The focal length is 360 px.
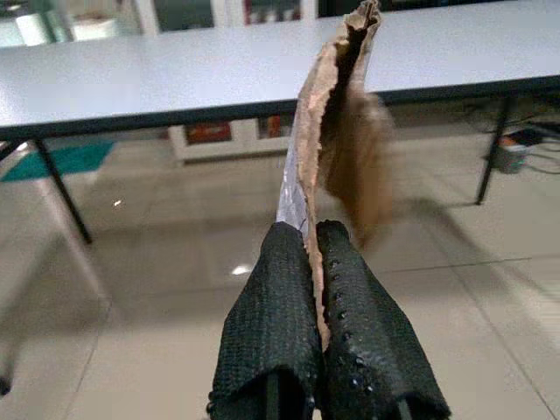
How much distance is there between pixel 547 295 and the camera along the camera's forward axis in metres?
0.966

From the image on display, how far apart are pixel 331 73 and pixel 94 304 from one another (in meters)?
1.195

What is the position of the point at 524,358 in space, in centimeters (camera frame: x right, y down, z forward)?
(57.6, 35.6, 83.9)

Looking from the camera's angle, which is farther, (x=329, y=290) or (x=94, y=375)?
(x=94, y=375)

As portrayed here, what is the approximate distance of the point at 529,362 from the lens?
83.1 cm

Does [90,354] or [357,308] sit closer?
[357,308]

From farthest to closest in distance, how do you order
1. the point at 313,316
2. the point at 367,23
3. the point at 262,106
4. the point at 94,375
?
the point at 94,375 > the point at 262,106 > the point at 367,23 > the point at 313,316

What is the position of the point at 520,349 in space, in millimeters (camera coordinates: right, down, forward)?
(577, 343, 855)

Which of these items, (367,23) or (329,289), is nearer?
(329,289)

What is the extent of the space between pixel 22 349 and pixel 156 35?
3.051 ft

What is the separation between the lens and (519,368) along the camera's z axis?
822 mm

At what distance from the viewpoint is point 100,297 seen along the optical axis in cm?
109.6

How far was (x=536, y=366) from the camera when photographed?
2.705 ft

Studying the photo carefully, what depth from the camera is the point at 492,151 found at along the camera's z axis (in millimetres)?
1193

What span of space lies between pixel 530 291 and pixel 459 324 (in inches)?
9.70

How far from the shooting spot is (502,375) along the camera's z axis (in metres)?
0.814

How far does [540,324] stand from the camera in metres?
0.904

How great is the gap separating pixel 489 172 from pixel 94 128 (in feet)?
4.064

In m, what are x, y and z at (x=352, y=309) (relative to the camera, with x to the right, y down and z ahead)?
(0.013, 0.018, 0.062)

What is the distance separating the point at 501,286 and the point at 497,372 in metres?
0.267

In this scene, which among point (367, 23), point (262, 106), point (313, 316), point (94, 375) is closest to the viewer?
point (313, 316)

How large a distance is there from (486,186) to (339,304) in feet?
4.666

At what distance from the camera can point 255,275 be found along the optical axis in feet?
0.232
